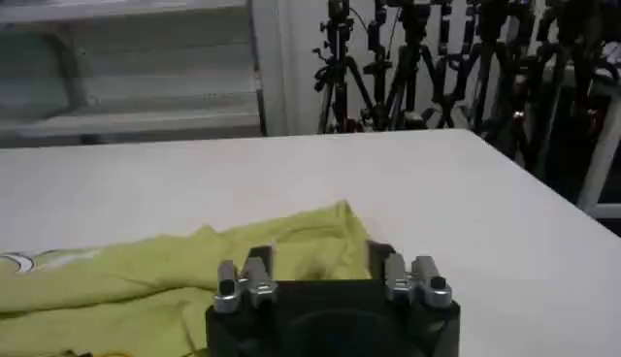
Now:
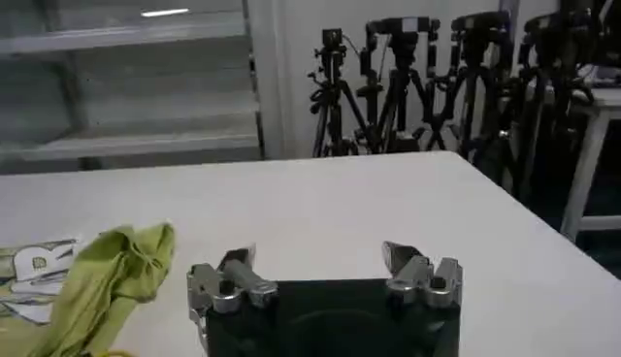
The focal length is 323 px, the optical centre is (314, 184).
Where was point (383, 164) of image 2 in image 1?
[390, 143]
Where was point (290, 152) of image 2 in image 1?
[294, 133]
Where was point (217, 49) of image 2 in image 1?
[219, 23]
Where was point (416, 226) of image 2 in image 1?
[426, 210]
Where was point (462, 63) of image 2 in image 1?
[476, 39]
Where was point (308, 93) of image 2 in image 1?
[312, 72]
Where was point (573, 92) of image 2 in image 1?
[596, 71]
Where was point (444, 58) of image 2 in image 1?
[458, 34]
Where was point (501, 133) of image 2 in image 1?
[515, 114]
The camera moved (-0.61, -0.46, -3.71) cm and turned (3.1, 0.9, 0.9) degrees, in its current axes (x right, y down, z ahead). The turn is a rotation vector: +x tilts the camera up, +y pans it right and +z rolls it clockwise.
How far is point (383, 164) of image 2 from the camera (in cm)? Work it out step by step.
Match in image 1: (390, 143)
Lens distortion: small
With the camera's turn undone = (390, 143) rotated by (-3.1, -0.9, -0.9) degrees = (384, 160)
Shift in y = 160 - 164 = -4 px, too small to triangulate
Depth: about 62.0 cm
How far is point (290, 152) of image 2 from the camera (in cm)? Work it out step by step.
Match in image 1: (294, 133)
Lens distortion: small
With the camera's turn undone = (294, 133) rotated by (-3.1, -0.9, -0.9) degrees = (288, 151)
Shift in x = 288 - 290 = -2 px, too small to triangulate
Depth: about 168.3 cm
